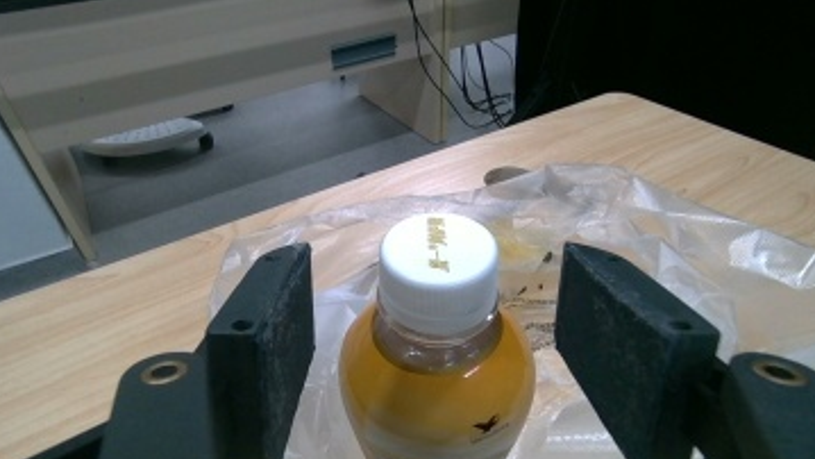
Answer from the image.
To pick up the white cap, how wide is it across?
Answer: 28 mm
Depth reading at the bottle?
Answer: 127 mm
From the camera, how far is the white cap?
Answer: 123 mm
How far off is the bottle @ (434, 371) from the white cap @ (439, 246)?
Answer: 33 mm
